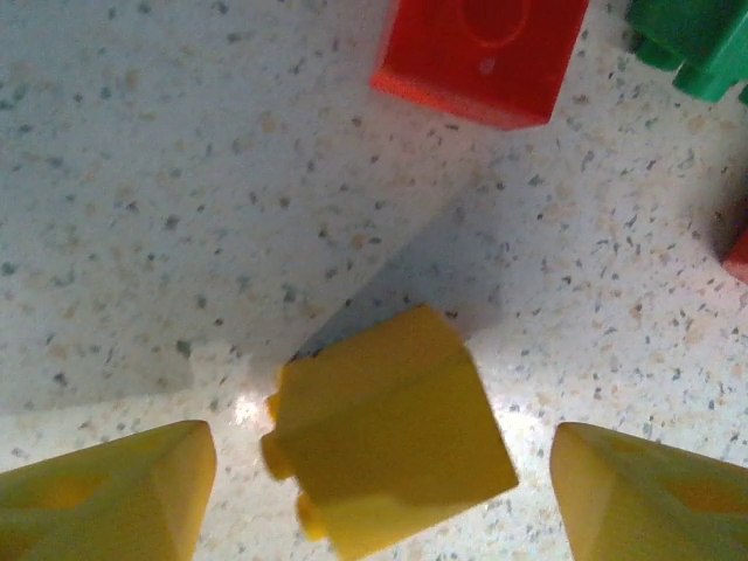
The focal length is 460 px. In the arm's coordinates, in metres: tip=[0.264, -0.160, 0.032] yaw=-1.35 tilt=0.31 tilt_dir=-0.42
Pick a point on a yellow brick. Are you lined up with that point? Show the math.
Yellow brick: pixel (386, 427)
Spot straight below the gripper: (380, 446)
Gap right in the image ≈ 0.000 m
Gap up in the image ≈ 0.008 m
Image right, in the arm's axes = (cos(yaw), sin(yaw)) = (cos(-1.35), sin(-1.35)) = (0.219, -0.976)
Image up, in the arm's axes = (-sin(yaw), cos(yaw)) = (0.976, 0.219)
Move = gap right * image right + gap up * image up = 0.000 * (0.219, -0.976) + 0.008 * (0.976, 0.219) = (0.008, 0.002) m
New position = tip + move = (0.264, -0.160) + (0.008, 0.002) = (0.272, -0.158) m
Length of the move = sqrt(0.008^2 + 0.002^2) = 0.008 m
Lined up (within 0.02 m)? 0.008 < 0.02, so yes
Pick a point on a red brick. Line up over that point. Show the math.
Red brick: pixel (479, 53)
Spot straight below the gripper: (380, 446)
Gap right in the image ≈ 0.017 m
Gap up in the image ≈ 0.075 m
Image right, in the arm's axes = (cos(yaw), sin(yaw)) = (cos(-1.35), sin(-1.35)) = (0.219, -0.976)
Image up, in the arm's axes = (-sin(yaw), cos(yaw)) = (0.976, 0.219)
Move = gap right * image right + gap up * image up = 0.017 * (0.219, -0.976) + 0.075 * (0.976, 0.219) = (0.077, 0.000) m
New position = tip + move = (0.264, -0.160) + (0.077, 0.000) = (0.341, -0.160) m
Length of the move = sqrt(0.077^2 + 0.000^2) = 0.077 m
Already lined up (within 0.02 m)? 0.077 >= 0.02, so no
